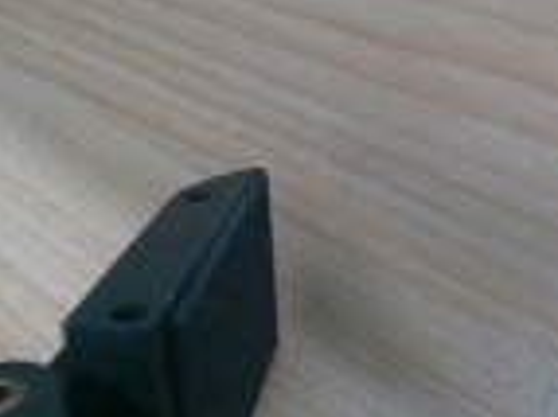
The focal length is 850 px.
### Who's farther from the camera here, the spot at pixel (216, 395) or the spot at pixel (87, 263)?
spot at pixel (87, 263)

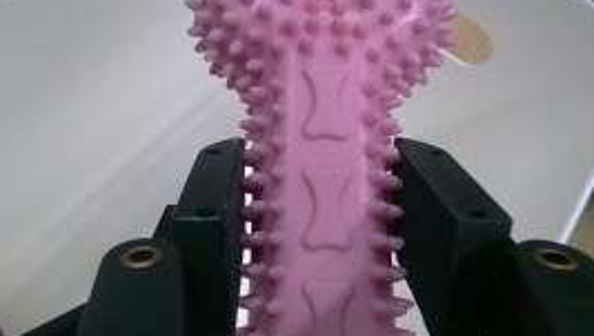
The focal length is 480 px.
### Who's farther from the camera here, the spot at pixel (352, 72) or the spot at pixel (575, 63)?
spot at pixel (575, 63)

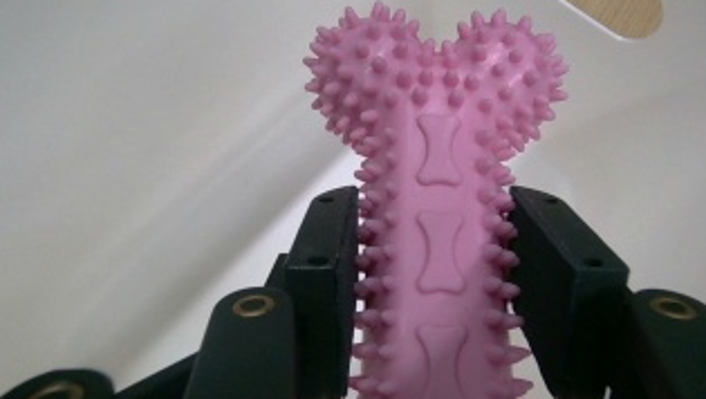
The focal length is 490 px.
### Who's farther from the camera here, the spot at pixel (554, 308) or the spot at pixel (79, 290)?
spot at pixel (79, 290)

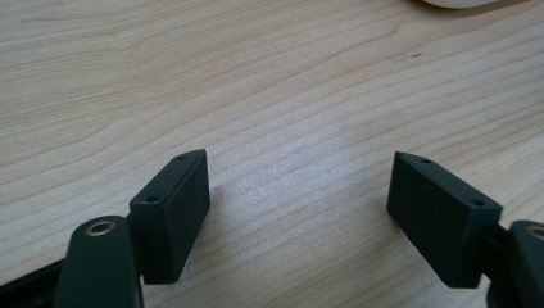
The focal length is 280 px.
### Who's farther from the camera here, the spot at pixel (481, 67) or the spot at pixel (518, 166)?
spot at pixel (481, 67)

